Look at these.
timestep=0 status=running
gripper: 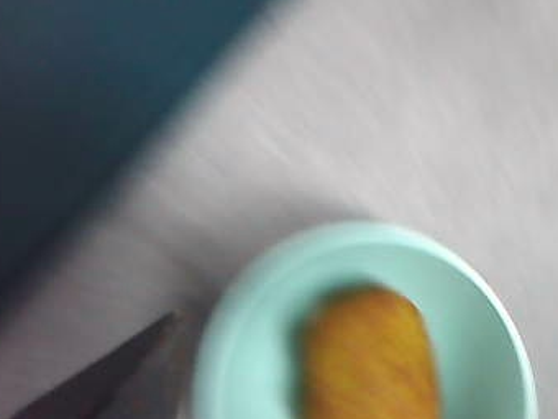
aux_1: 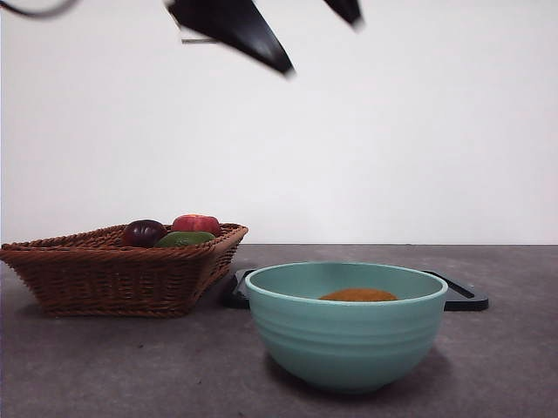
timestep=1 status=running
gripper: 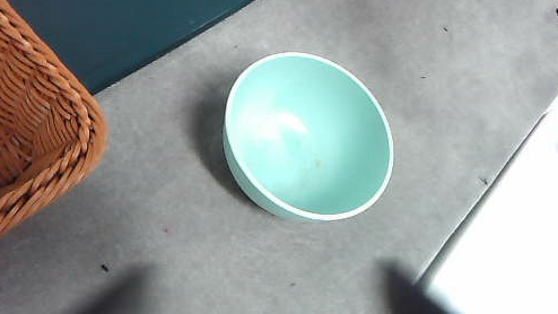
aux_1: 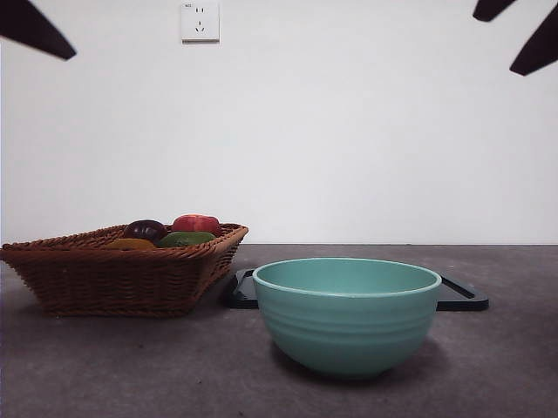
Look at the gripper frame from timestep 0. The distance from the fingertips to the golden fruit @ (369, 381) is 16.8 cm.
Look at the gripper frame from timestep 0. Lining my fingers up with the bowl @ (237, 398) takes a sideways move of 5.8 cm left.
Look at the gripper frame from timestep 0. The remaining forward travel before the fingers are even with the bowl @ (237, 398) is 13.9 cm.
